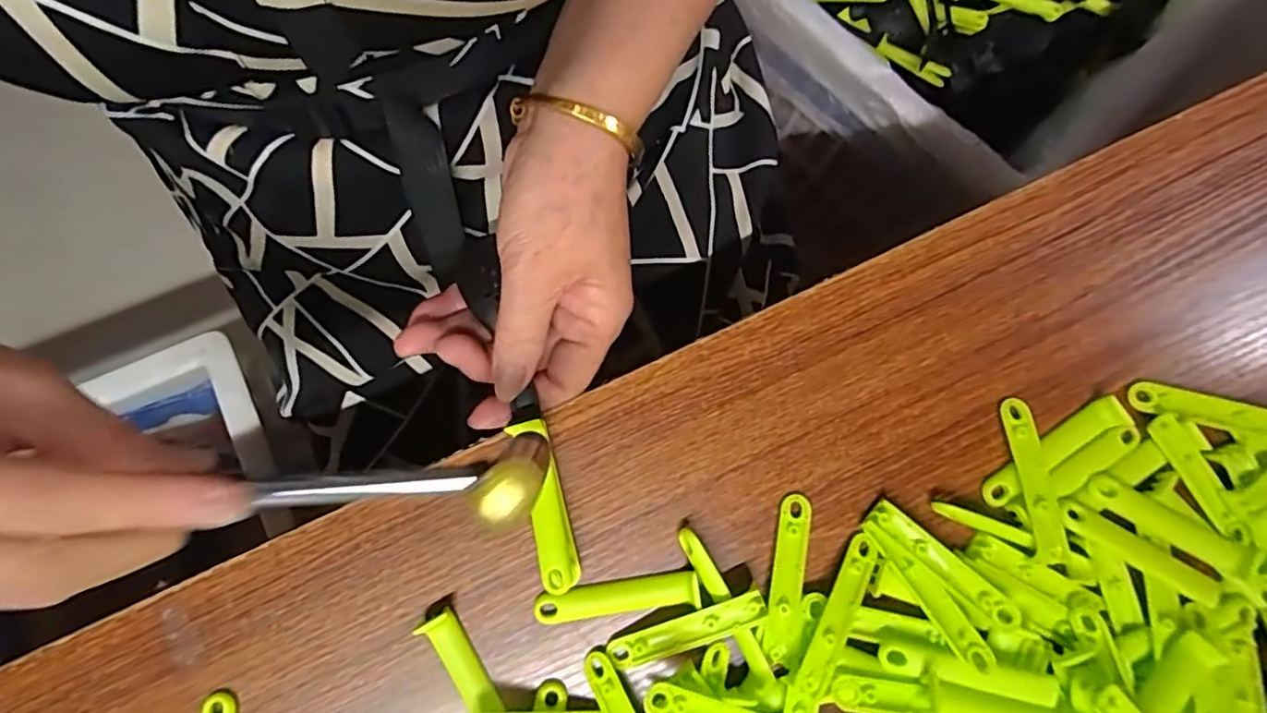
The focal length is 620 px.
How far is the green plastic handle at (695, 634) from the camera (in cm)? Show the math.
Edge pixels: (612, 658), (765, 605)
Actual size ≈ 7.4 cm
Size in pixels = √((765 − 612)² + (658 − 605)²) = 162 px
Depth = focal length × actual size / size in pixels = 620 × 7.4 / 162 = 28.3 cm
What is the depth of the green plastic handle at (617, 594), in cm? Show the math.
Edge pixels: (533, 608), (698, 587)
Actual size ≈ 7.6 cm
Size in pixels = √((698 − 533)² + (608 − 587)²) = 166 px
Depth = focal length × actual size / size in pixels = 620 × 7.6 / 166 = 28.4 cm
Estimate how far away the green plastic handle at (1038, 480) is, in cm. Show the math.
Edge pixels: (1013, 397), (1056, 563)
Actual size ≈ 8.1 cm
Size in pixels = √((1056 − 1013)² + (563 − 397)²) = 171 px
Depth = focal length × actual size / size in pixels = 620 × 8.1 / 171 = 29.4 cm
